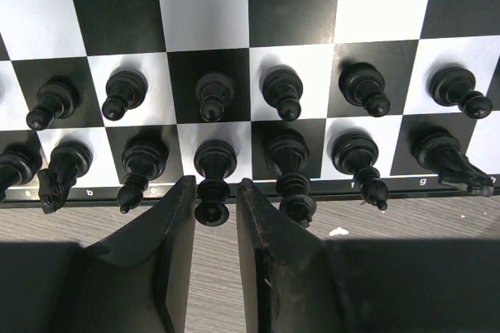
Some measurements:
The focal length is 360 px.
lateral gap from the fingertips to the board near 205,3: 0.002 m to the left
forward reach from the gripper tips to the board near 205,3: 0.037 m
